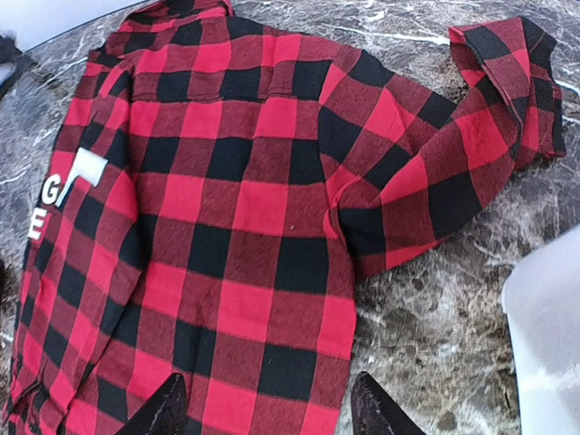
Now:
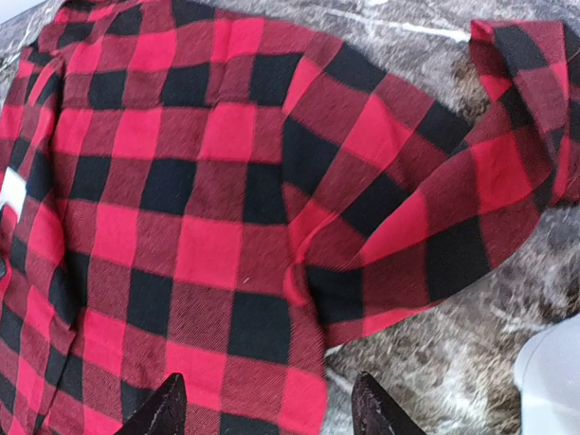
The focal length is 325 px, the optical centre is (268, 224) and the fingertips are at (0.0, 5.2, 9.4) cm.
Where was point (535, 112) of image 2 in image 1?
[500, 88]
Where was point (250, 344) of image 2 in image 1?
[294, 279]
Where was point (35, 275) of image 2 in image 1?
[107, 236]
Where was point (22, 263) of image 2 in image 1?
[93, 227]
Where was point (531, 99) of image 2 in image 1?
[496, 79]
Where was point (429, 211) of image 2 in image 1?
[429, 167]
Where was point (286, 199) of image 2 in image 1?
[323, 164]
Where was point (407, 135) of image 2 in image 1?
[411, 117]
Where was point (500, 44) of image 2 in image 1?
[470, 42]
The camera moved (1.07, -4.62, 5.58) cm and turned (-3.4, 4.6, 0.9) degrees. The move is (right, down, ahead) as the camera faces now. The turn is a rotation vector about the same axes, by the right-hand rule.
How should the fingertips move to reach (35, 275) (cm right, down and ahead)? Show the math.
Same point in image 1: (107, 236)
Lens distortion: too large to triangulate
Depth ≈ 20.6 cm
Right of the camera ≈ -18.1 cm
Down from the camera ≈ 4.0 cm
From the fingertips = (right, down, depth) - fingertips = (-18.1, 4.0, 20.6) - (0.0, 5.2, 9.4) = (-18.1, -1.2, 11.2) cm
Is that point where the fingertips would close? no
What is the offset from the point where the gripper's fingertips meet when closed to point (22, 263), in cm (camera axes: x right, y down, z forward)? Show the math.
Same point in image 1: (93, 227)
Lens distortion: too large to triangulate
Depth ≈ 21.6 cm
Right of the camera ≈ -20.5 cm
Down from the camera ≈ 3.3 cm
From the fingertips = (right, down, depth) - fingertips = (-20.5, 3.3, 21.6) - (0.0, 5.2, 9.4) = (-20.5, -1.9, 12.2) cm
Is that point where the fingertips would close? no
